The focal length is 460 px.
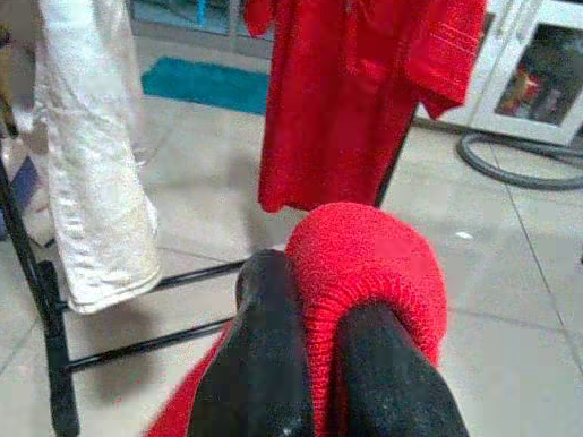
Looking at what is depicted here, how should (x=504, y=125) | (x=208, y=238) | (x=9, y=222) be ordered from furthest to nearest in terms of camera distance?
1. (x=504, y=125)
2. (x=208, y=238)
3. (x=9, y=222)

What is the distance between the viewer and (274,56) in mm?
685

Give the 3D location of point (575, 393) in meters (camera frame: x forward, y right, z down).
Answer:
(0.866, 0.536, 0.331)

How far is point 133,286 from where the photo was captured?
484 millimetres

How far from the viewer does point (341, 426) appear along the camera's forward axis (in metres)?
0.061

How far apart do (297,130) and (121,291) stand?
1.265ft

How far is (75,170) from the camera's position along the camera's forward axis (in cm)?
43.5

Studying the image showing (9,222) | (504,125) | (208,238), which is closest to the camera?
(9,222)

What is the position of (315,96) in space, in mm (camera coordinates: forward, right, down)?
(702, 35, -182)

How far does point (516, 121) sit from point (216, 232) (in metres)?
1.030

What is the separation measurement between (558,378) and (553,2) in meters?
0.982

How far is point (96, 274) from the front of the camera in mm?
470

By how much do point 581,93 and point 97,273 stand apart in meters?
1.470

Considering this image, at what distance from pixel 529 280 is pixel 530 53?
2.249 ft

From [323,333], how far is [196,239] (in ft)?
3.127

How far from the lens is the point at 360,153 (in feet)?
2.341

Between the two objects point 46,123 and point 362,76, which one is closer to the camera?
point 46,123

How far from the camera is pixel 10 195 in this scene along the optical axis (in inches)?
22.07

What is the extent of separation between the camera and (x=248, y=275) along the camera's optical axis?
3.37 inches

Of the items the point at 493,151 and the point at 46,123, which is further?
the point at 493,151

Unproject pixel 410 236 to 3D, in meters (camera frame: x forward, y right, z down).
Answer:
(0.091, 0.023, 0.004)

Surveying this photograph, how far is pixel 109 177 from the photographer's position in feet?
1.467
